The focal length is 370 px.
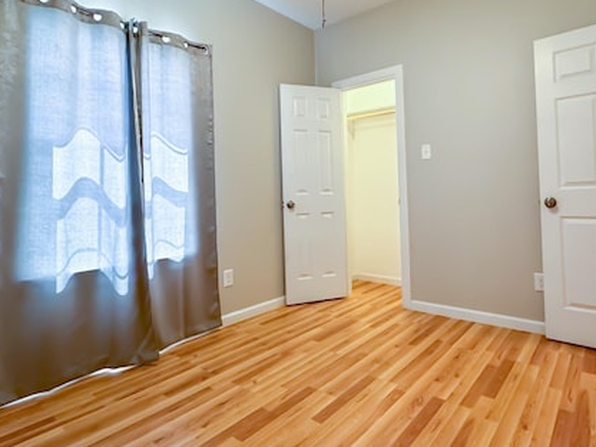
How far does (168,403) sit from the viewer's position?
1.94 m

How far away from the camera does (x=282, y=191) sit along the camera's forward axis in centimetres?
324

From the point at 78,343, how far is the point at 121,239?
1.88ft

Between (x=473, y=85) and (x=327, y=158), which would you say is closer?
(x=473, y=85)

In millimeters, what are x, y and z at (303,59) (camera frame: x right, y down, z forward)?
(59, -1604, 3408)

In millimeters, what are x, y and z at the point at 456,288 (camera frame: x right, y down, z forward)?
(1233, 489, 2798)

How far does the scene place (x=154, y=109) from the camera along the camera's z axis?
239 centimetres

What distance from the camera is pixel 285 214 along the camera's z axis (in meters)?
3.26

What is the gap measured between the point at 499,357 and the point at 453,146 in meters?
1.48

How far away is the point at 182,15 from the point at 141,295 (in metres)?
1.91

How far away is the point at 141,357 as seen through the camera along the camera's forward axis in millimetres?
2356

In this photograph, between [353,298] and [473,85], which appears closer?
[473,85]

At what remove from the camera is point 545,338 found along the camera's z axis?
91.7 inches

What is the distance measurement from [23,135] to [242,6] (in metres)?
1.89

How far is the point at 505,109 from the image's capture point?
2.41m

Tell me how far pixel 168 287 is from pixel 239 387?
86 cm

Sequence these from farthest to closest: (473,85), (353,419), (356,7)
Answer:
(356,7) > (473,85) > (353,419)

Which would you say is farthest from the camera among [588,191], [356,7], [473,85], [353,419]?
[356,7]

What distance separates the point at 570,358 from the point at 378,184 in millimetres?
2306

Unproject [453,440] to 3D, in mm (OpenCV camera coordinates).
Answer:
(622, 845, 1495)

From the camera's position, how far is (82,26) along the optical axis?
203 cm

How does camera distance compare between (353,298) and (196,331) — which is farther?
(353,298)

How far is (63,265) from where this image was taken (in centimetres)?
206
